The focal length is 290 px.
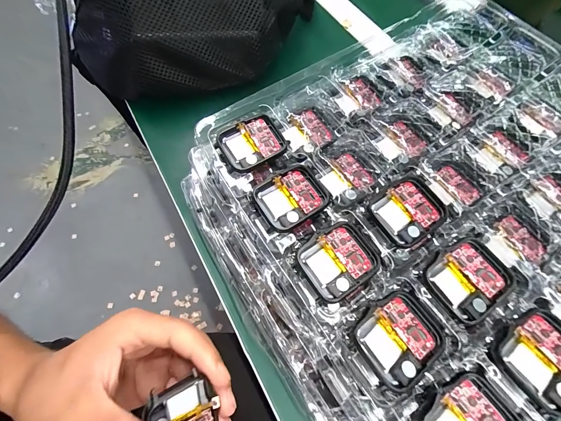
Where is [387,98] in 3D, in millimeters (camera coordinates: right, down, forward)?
(86, -91, 231)

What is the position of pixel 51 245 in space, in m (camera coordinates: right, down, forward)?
(-0.764, 0.114, 0.966)

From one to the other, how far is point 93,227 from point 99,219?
0.103 feet

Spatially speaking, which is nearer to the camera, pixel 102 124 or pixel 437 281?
pixel 437 281

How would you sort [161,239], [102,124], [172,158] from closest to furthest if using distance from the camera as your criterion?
[172,158] < [161,239] < [102,124]

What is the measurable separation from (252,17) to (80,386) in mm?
337

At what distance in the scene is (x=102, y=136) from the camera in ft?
3.67

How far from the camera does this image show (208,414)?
0.571 ft

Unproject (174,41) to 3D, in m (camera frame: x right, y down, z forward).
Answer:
(-0.103, -0.166, 0.275)

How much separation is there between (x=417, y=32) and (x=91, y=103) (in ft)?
4.15

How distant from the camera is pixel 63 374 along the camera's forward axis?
0.597ft

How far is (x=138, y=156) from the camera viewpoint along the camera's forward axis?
1091mm

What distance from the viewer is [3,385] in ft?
0.65

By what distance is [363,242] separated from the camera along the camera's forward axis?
181 mm

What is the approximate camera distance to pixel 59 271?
0.95 metres

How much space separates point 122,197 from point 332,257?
105.3 cm

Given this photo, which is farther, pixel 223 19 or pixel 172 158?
pixel 172 158

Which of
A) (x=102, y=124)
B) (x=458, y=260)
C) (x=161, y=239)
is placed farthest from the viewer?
(x=102, y=124)

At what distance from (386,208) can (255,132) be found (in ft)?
0.34

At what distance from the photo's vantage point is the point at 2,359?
0.696 ft

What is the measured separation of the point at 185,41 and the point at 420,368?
323 millimetres

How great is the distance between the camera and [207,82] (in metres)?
0.31

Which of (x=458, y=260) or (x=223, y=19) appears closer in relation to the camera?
(x=458, y=260)
